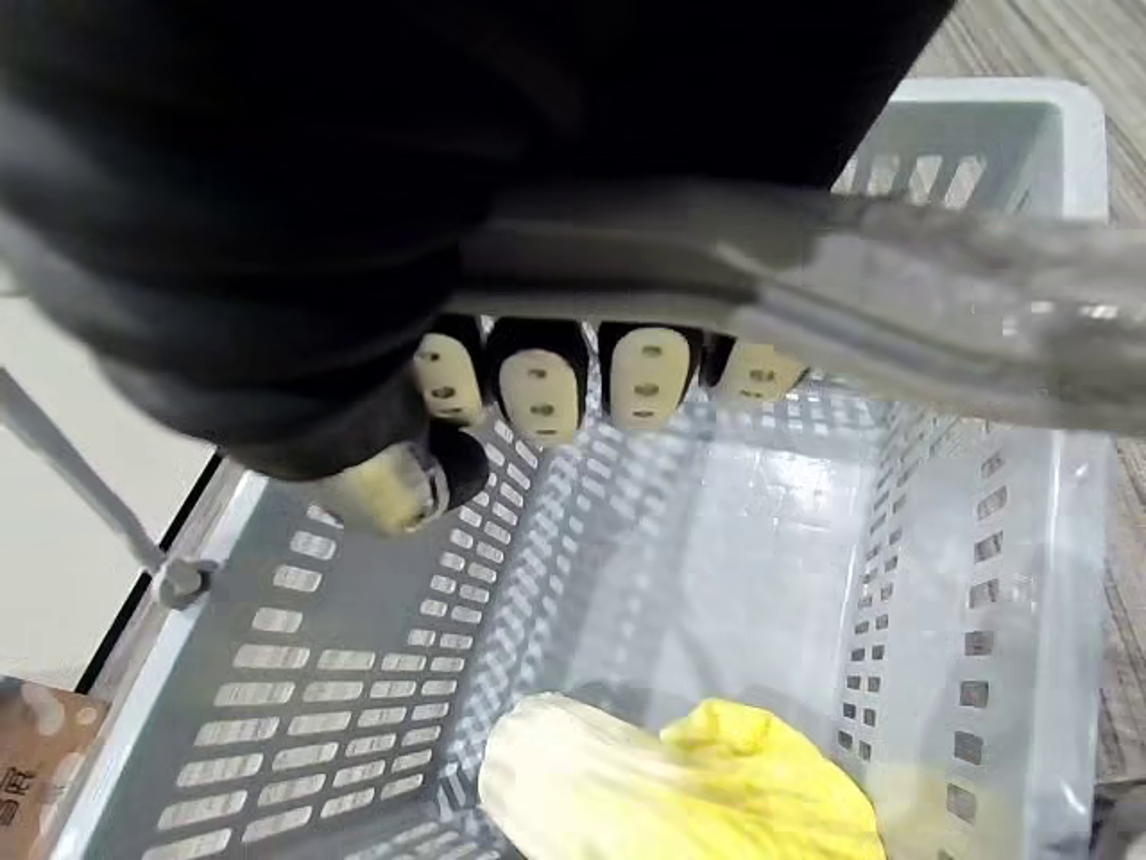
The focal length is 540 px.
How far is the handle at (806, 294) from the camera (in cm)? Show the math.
Actual size ~ 1.9 cm
Opposite edges: (798, 358), (819, 191)
Apparent size = sqrt((819 - 798)**2 + (358 - 191)**2) = 168 px
Distance = focal length * actual size / apparent size = 540 * 1.9 / 168 = 6.1 cm
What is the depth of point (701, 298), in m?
0.07
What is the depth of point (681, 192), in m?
0.06
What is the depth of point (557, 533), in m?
0.37
